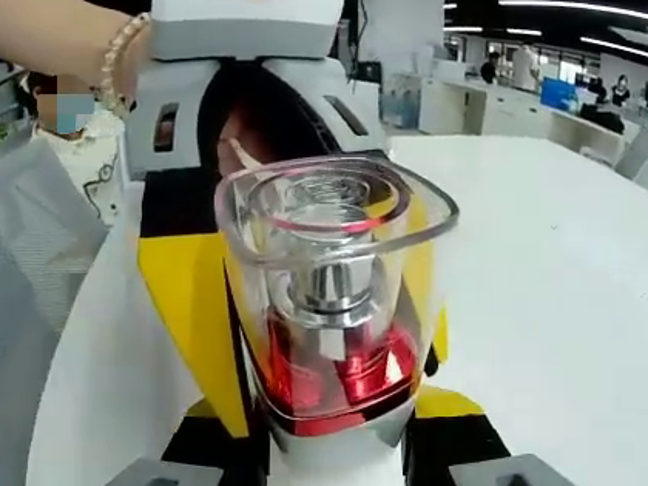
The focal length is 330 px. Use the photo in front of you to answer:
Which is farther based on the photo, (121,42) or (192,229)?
(121,42)

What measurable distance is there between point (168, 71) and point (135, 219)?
0.391m

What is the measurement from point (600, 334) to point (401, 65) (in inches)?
177.55

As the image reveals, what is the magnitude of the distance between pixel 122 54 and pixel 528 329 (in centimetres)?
35.8

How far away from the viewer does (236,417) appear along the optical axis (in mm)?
74

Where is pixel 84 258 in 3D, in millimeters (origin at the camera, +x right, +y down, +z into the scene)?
(-312, 19, 341)

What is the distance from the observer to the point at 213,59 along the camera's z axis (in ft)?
0.372

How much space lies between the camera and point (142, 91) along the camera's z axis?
0.331ft

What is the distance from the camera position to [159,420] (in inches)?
6.92

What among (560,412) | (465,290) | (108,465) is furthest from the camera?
(465,290)

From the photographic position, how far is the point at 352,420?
0.214 feet

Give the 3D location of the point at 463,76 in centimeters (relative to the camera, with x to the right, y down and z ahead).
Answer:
(158.8, -192.9, 316.6)

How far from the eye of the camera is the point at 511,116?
7.519 ft

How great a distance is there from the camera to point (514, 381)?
19.1cm

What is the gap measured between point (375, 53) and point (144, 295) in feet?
14.885

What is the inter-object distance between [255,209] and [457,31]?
245.39 inches

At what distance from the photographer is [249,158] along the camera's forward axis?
13.0cm

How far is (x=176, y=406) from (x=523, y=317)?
287 millimetres

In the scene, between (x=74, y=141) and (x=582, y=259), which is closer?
(x=582, y=259)

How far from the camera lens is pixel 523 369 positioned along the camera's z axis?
0.199m

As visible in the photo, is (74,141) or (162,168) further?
(74,141)

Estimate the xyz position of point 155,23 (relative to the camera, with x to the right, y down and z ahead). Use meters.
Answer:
(-0.064, -0.082, 0.090)

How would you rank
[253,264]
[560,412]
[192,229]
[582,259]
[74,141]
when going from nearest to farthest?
[253,264] → [192,229] → [560,412] → [582,259] → [74,141]
